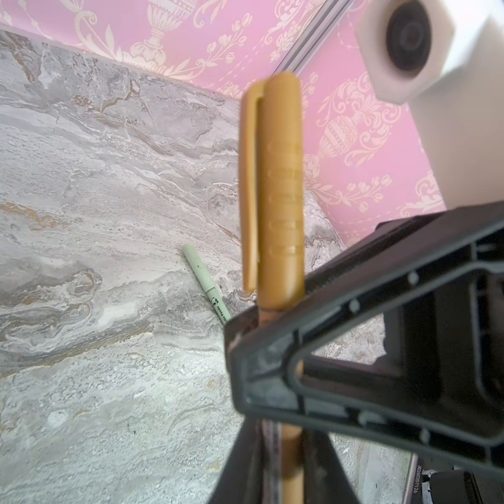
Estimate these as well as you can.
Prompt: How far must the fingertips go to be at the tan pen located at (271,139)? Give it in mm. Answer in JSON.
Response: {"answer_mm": 80}

